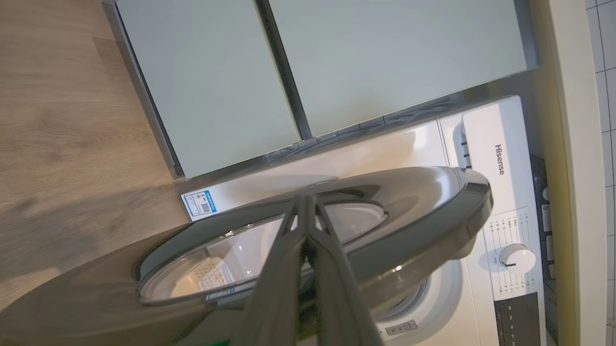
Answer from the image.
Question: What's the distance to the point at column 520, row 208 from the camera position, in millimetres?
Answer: 385 mm, roughly.

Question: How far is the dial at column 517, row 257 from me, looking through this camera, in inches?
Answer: Looks like 15.6 in.

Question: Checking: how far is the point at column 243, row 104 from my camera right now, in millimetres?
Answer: Close to 504 mm.

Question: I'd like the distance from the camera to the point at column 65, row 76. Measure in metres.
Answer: The point at column 65, row 76 sits about 0.534 m away.

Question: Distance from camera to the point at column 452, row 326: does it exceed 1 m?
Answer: No

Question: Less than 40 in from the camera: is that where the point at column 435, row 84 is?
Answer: Yes

